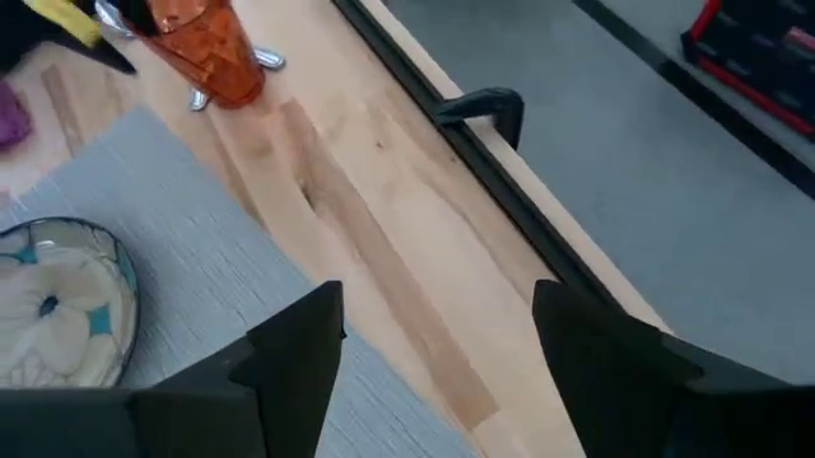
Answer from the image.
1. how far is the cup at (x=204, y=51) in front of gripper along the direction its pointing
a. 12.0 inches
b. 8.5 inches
a
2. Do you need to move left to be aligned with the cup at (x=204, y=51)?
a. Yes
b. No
a
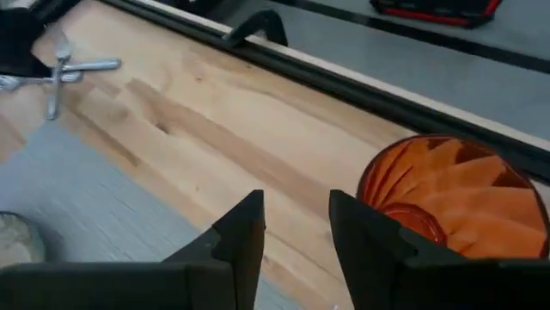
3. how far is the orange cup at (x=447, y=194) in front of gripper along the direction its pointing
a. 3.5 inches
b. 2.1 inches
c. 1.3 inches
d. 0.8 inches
a
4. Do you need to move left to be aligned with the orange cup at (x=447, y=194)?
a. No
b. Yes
a
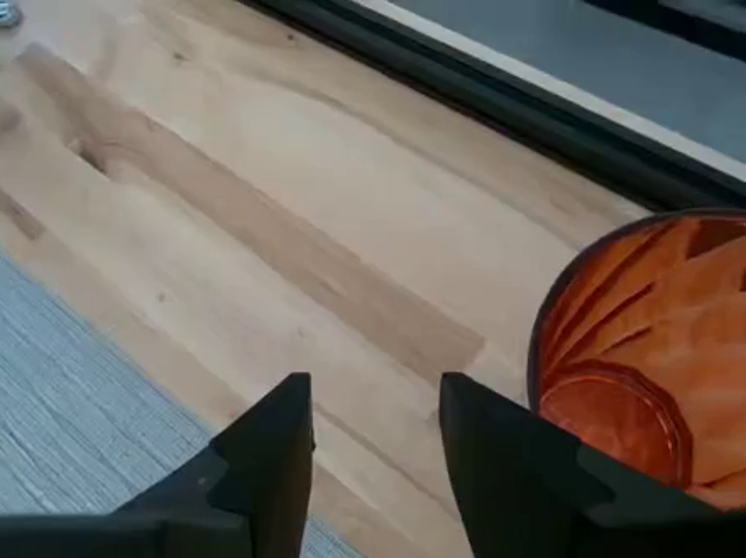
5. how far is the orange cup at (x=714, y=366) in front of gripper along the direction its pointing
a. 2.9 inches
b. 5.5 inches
a
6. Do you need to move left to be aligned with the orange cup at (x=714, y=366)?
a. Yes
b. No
b
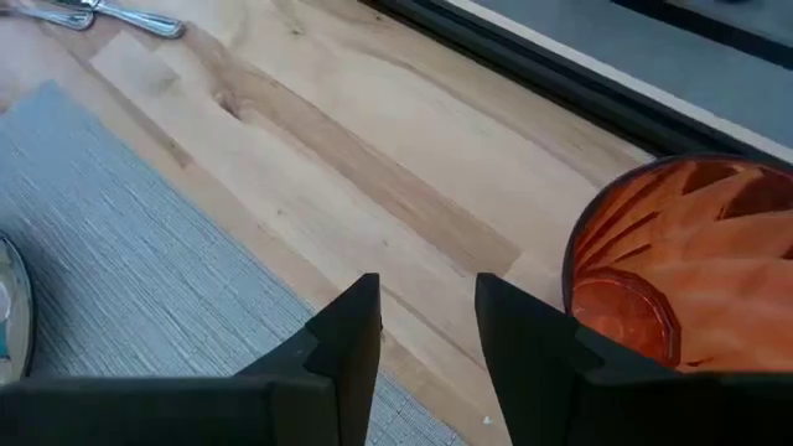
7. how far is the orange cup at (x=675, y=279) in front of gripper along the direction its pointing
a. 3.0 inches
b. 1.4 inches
a
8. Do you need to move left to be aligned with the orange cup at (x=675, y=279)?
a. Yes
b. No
b
